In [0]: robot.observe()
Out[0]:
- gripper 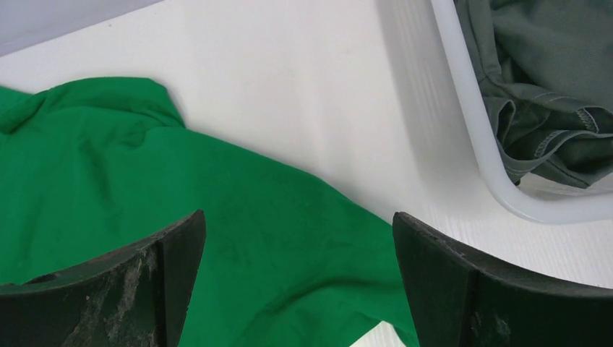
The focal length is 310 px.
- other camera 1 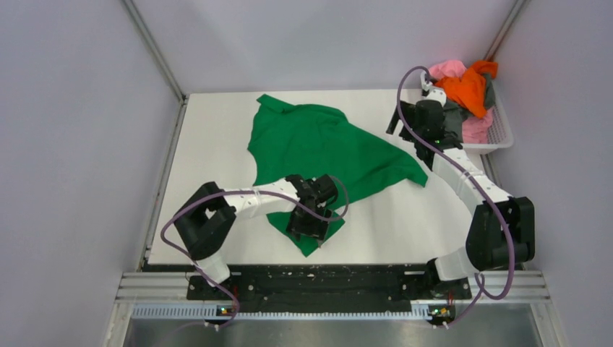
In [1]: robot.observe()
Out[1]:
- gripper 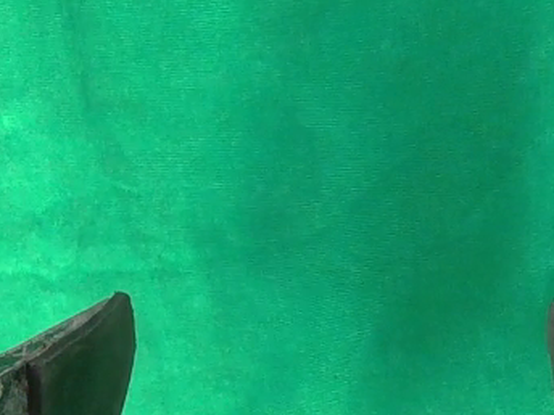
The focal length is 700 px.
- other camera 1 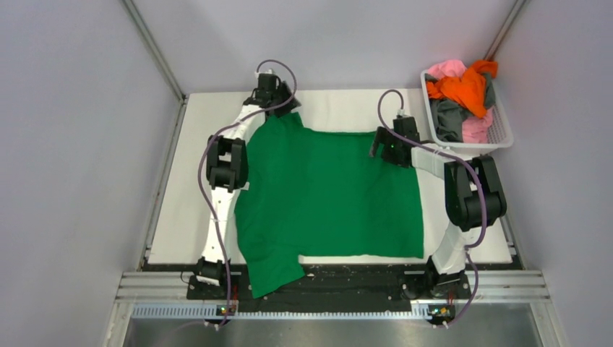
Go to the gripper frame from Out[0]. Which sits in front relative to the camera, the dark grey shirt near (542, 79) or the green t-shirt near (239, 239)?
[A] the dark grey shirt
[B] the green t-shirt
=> [A]
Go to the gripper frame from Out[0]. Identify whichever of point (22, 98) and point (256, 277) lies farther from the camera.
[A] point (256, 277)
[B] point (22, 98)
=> [B]
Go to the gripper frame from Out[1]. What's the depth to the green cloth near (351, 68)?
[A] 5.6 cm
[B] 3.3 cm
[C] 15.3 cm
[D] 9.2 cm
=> [C]
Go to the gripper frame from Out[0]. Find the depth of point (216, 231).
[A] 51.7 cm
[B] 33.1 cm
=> [B]
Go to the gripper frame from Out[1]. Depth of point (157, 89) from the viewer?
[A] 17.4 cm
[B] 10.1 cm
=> [A]
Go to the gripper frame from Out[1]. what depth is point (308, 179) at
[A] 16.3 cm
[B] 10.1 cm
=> [A]
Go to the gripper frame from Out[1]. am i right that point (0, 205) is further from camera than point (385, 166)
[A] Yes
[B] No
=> [A]
